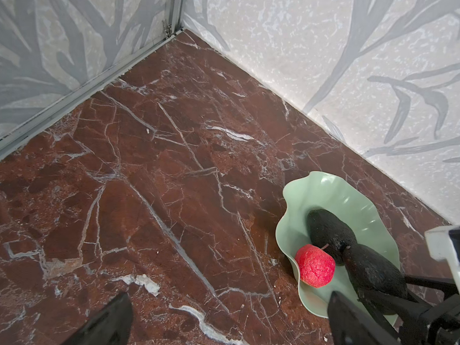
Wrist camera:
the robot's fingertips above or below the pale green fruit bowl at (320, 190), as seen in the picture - below
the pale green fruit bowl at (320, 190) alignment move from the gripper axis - right 16.5cm, then down 8.6cm
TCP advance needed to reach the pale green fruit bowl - 26.2cm
